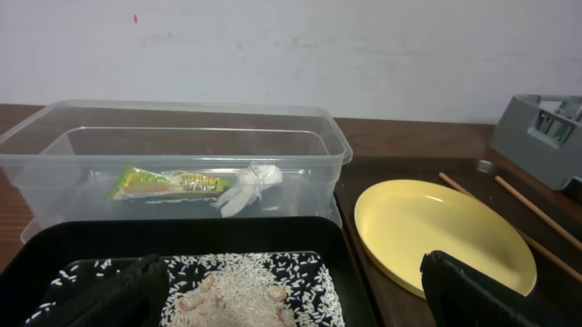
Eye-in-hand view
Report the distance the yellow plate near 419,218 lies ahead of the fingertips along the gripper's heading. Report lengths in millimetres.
It's 224 mm.
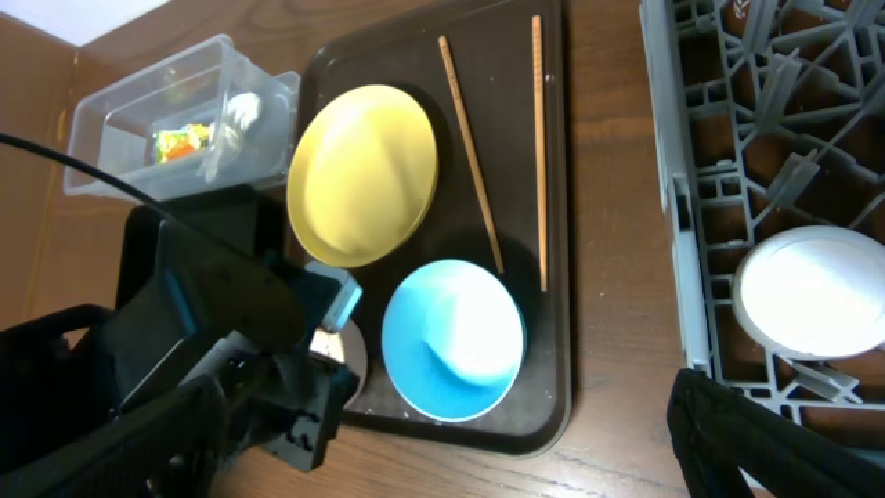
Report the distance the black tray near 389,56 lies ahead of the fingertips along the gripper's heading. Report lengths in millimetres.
It's 433 mm.
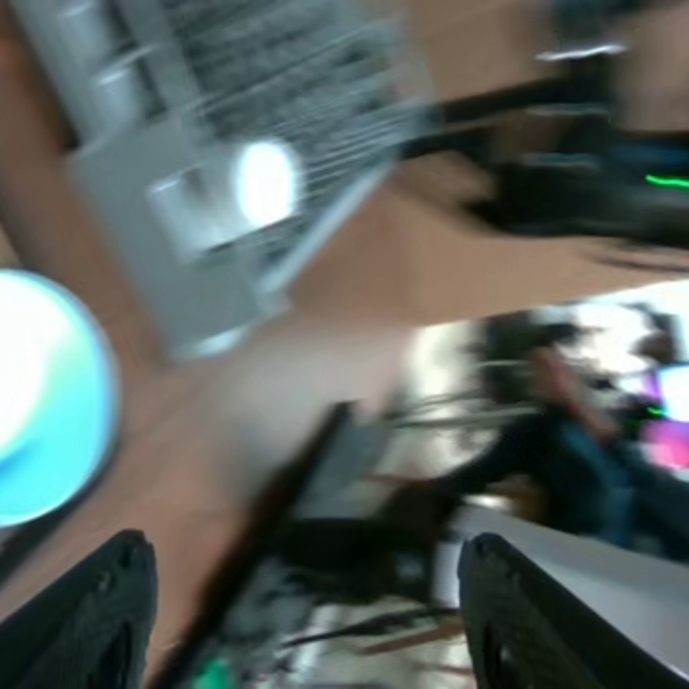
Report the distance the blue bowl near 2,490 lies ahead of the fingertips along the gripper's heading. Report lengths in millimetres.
It's 181 mm.
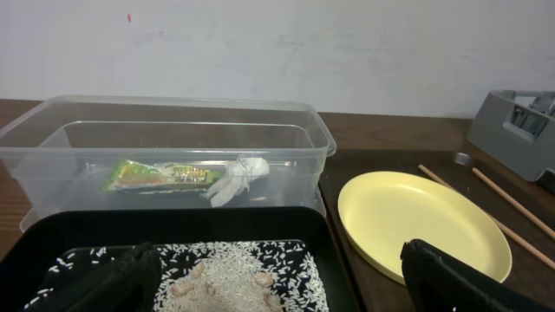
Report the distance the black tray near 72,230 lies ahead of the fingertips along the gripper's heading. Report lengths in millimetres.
It's 133 mm.
